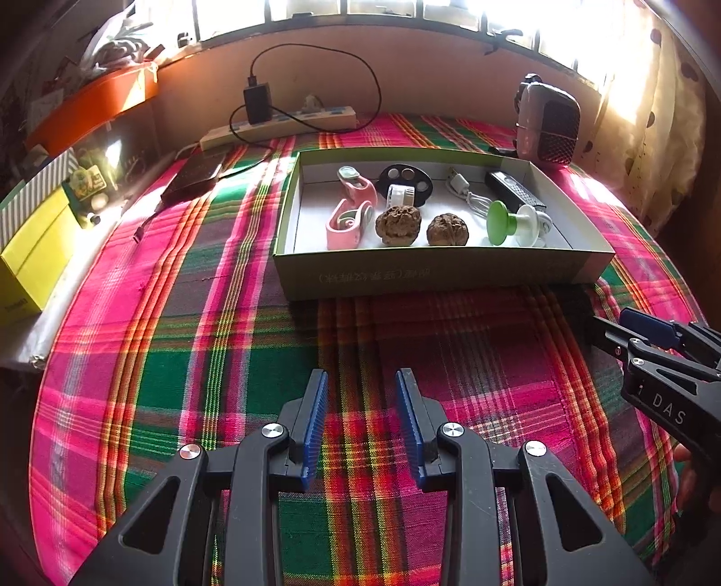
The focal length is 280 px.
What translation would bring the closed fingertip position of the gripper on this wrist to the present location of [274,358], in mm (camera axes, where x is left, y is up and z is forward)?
(44, 8, 7)

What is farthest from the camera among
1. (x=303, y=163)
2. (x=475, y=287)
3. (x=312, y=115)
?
(x=312, y=115)

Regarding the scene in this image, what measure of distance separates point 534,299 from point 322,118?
382 millimetres

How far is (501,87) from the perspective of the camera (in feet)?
1.301

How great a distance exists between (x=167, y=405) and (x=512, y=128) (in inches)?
29.02

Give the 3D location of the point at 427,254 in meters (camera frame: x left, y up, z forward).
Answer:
(-0.034, 0.026, 0.136)

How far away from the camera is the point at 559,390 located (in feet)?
0.396

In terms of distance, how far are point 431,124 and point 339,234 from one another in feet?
1.296

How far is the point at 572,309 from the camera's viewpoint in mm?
155

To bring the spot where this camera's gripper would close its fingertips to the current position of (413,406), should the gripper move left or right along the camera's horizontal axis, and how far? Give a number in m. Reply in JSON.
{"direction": "right", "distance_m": 0.019}

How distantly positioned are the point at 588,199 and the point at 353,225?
1.169 feet

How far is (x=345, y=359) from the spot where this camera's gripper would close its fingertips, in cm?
1.3

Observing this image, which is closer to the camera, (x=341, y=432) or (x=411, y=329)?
(x=341, y=432)

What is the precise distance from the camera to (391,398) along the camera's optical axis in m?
0.124

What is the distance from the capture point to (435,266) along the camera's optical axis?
143 millimetres

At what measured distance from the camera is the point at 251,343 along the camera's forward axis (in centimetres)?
14.3

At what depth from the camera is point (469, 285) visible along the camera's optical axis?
0.158 m

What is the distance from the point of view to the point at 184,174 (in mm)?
275

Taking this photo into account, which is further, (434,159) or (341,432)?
(434,159)

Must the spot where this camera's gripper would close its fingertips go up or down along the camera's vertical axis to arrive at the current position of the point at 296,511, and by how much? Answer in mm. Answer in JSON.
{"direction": "down", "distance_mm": 52}

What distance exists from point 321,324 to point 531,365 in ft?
0.393

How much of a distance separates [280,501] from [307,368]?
0.067 meters

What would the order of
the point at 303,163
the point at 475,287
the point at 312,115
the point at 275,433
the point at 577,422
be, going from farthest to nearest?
the point at 312,115 > the point at 303,163 > the point at 475,287 > the point at 577,422 > the point at 275,433

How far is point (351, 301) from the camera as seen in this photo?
15.9cm

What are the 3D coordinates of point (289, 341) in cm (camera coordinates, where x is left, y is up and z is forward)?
(3.8, -1.8, 14.4)

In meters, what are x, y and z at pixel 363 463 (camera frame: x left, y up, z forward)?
(-0.001, -0.067, 0.106)

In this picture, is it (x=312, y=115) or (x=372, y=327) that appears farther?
(x=312, y=115)
